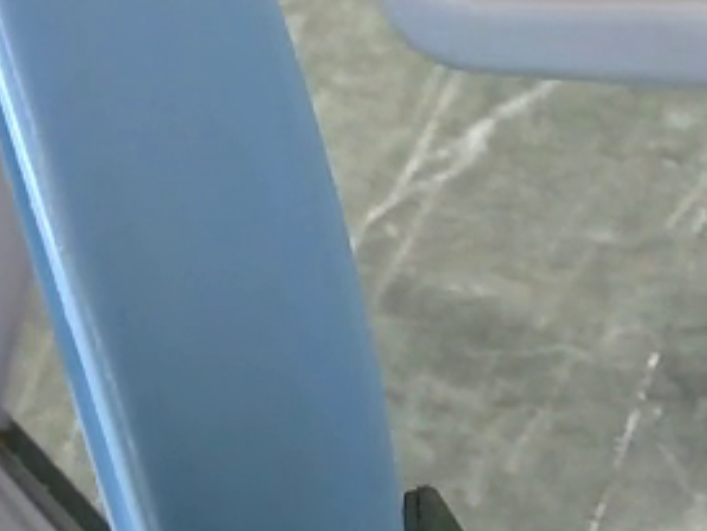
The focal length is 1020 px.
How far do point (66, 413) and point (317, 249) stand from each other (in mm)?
606

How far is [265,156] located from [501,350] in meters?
0.306

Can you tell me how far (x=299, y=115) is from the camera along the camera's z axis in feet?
0.275

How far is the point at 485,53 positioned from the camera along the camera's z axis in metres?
0.166

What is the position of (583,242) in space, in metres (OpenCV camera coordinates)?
(0.081, -0.008, 0.358)

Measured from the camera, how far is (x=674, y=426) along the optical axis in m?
0.316

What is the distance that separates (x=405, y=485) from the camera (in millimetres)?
401

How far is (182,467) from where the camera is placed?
0.241ft

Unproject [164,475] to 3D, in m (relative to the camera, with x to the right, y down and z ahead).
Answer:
(-0.014, 0.015, 0.072)

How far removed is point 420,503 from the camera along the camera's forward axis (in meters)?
0.129

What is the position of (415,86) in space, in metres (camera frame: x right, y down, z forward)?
(0.027, -0.075, 0.443)

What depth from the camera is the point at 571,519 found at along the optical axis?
33.9cm

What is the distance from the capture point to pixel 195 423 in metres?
0.074

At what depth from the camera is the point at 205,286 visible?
7.6 centimetres

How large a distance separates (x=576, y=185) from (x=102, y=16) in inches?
12.14

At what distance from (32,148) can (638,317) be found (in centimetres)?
28.9

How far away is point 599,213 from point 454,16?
0.196 meters
